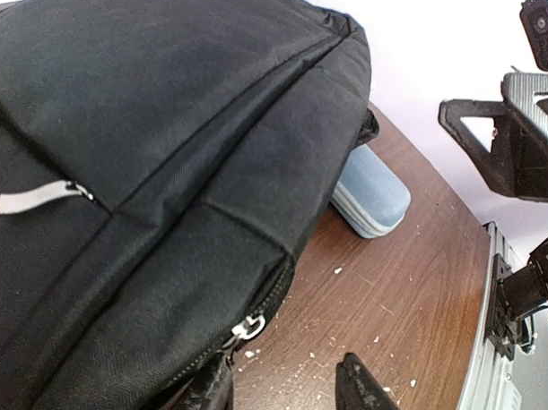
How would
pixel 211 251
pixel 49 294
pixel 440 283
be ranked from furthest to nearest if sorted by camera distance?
pixel 440 283, pixel 211 251, pixel 49 294

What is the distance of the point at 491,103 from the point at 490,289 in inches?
12.47

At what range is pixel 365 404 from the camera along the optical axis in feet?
0.197

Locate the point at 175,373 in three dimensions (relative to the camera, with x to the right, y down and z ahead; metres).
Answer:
(-0.024, 0.041, 0.063)

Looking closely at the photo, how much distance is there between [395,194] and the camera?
261 mm

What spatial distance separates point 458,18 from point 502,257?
44.6 cm

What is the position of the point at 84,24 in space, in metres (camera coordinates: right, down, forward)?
(-0.102, -0.097, 0.120)

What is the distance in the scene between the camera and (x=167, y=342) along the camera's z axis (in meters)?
0.064

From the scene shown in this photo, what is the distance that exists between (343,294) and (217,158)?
0.165 m

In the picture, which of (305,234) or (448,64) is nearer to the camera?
(305,234)

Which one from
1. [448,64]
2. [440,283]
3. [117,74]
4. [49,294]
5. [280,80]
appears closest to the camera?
[49,294]

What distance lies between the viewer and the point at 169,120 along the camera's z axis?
103 millimetres

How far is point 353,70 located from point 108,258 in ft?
0.637

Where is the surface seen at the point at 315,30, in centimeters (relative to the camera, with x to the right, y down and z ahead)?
(3.2, -13.8, 21.0)

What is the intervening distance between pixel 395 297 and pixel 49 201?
0.857 ft

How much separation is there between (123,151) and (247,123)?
5.2 cm

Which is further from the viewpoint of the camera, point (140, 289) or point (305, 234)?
point (305, 234)

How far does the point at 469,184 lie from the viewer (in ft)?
1.637

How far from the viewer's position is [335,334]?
0.651 ft

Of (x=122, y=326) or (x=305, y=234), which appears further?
(x=305, y=234)

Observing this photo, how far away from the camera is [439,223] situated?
0.373 m

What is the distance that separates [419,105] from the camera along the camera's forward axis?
1.715 feet

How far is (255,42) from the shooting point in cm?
15.4
